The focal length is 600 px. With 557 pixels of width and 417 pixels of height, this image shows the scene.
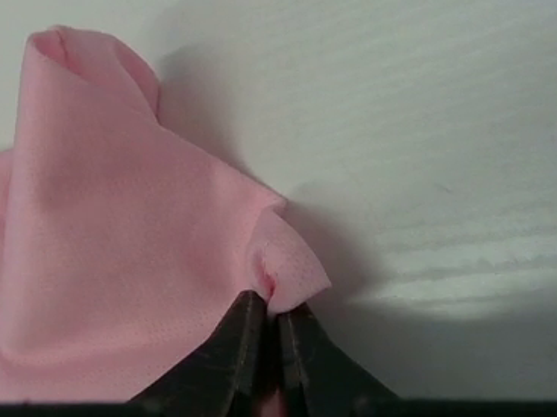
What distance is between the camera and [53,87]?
5.47 inches

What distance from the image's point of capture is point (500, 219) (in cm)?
12.9

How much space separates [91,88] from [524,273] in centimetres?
10.6

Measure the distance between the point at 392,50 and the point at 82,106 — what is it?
7.5 centimetres

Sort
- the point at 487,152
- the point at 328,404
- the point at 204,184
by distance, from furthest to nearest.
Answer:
the point at 204,184
the point at 487,152
the point at 328,404

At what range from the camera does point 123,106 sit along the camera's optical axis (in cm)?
14.5

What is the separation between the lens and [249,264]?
0.136 m

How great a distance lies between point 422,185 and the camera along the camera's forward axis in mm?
138

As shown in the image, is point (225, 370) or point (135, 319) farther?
point (135, 319)

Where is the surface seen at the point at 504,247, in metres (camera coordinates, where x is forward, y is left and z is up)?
(0.128, -0.048, -0.008)

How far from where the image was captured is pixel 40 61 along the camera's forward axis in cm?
13.9

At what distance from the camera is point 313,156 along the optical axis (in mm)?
154

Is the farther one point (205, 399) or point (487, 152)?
point (487, 152)

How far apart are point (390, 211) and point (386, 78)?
32 millimetres

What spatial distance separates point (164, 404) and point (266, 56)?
11.0 cm

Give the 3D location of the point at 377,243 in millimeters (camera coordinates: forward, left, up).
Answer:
(143, -24, -8)

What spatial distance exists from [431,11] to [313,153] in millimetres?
44

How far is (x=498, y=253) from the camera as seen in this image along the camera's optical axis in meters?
0.128

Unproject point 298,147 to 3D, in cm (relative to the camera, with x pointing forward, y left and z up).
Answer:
(15.6, -0.5, 1.6)

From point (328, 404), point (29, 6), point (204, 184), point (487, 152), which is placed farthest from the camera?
point (29, 6)

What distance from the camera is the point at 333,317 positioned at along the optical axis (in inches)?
5.80

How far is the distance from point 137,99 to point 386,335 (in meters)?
0.085

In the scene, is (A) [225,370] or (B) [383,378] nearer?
(A) [225,370]
